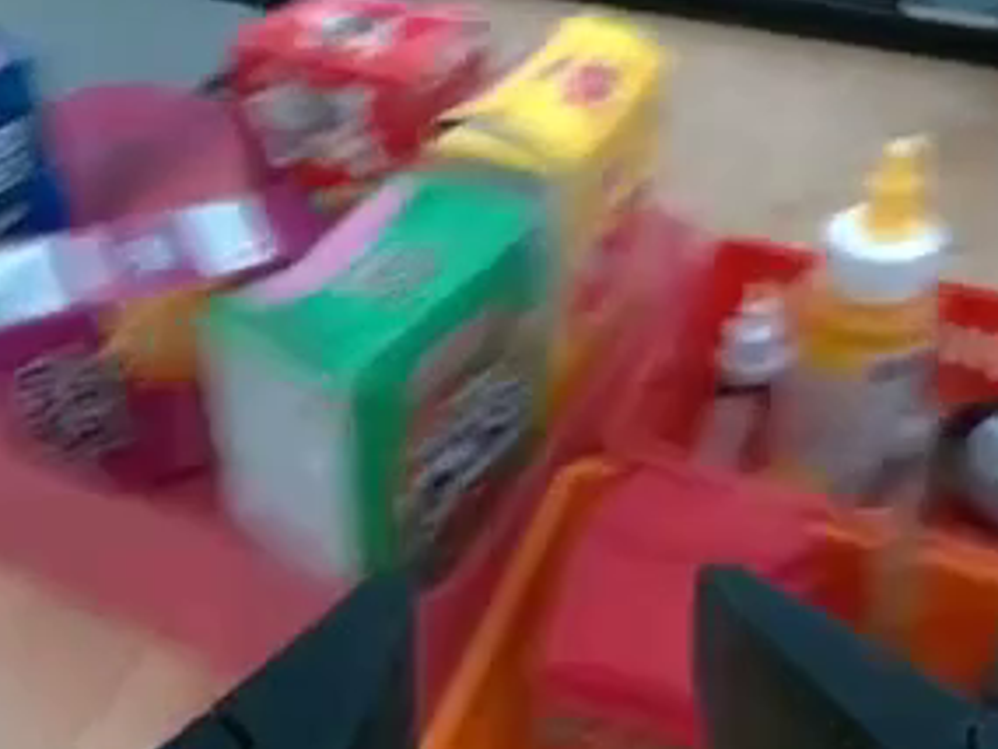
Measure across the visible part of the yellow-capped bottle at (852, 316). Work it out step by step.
Real size ≈ 3.8 cm
Opposite edges: (795, 310), (937, 325)
Apparent size = √((937 - 795)² + (325 - 310)²) = 143 px
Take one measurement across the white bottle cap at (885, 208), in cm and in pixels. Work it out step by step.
Real size ≈ 3.7 cm
Opposite edges: (885, 155), (885, 302)
Apparent size = 302 - 155 = 147 px
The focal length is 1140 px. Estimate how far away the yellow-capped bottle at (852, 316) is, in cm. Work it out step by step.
Depth = focal length · real size / apparent size = 1140 · 3.8 / 143 = 30.3 cm
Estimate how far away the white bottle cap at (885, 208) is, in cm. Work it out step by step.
Depth = focal length · real size / apparent size = 1140 · 3.7 / 147 = 28.7 cm
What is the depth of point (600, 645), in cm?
21.1
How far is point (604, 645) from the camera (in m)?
0.211
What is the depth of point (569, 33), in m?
0.312
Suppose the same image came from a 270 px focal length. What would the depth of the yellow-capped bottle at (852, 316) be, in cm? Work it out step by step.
Depth = focal length · real size / apparent size = 270 · 3.8 / 143 = 7.2 cm
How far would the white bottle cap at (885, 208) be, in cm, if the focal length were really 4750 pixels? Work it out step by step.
Depth = focal length · real size / apparent size = 4750 · 3.7 / 147 = 119.6 cm
